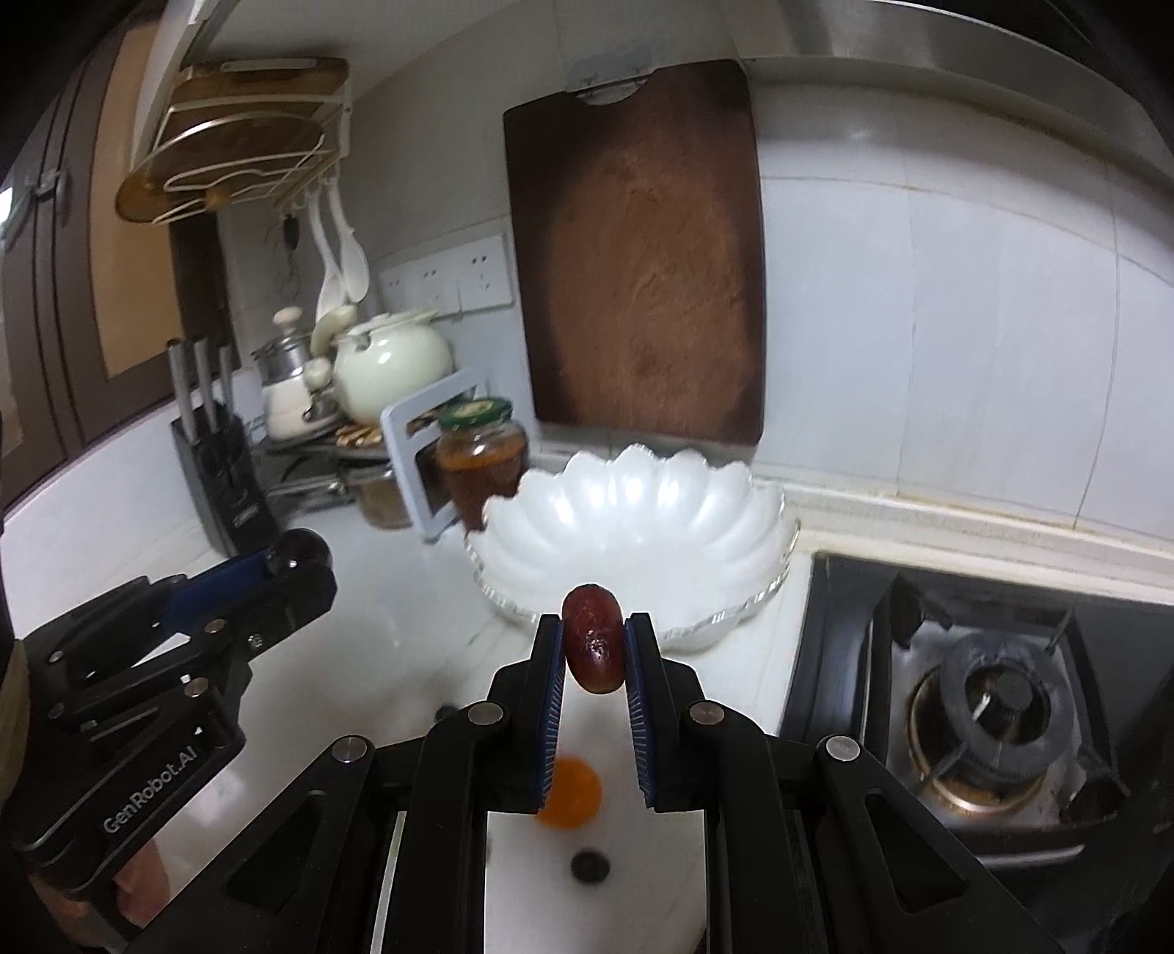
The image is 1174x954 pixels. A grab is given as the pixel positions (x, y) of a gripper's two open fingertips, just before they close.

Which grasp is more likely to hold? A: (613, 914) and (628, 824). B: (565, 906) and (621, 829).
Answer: B

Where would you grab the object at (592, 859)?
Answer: [[588, 895], [593, 838]]

